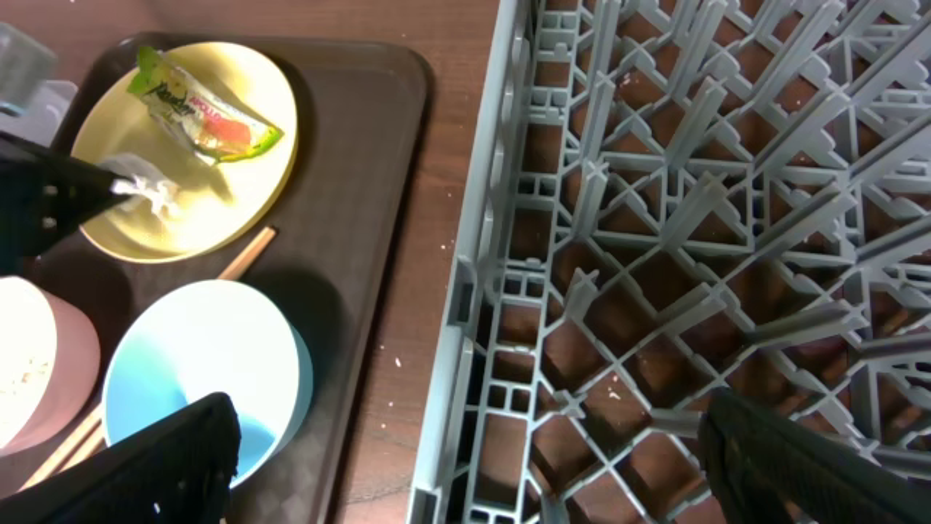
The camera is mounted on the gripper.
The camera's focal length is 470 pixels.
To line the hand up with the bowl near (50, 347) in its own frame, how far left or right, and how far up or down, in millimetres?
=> 254 mm to the left / 97 mm down
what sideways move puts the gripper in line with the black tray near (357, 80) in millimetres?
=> 84 mm to the left
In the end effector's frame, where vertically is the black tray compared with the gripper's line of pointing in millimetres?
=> 46 mm up
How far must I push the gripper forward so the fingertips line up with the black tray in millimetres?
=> 322 mm
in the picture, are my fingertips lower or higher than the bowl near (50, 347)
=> lower
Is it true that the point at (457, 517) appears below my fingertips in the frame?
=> yes
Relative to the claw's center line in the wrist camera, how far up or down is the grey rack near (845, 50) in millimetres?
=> 69 mm up
